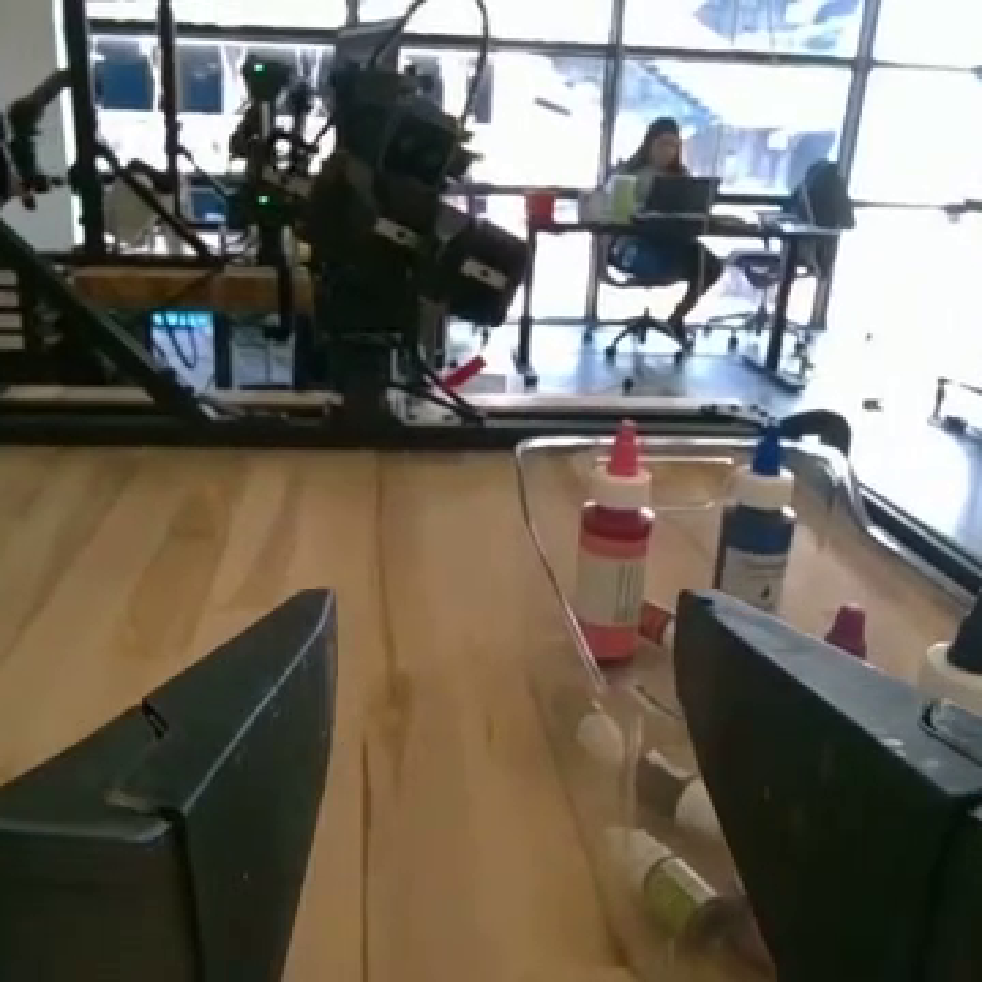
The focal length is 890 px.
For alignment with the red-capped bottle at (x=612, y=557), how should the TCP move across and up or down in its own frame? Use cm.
right by 6.9cm; down by 12.3cm
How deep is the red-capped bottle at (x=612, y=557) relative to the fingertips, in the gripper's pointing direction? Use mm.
roughly 292mm
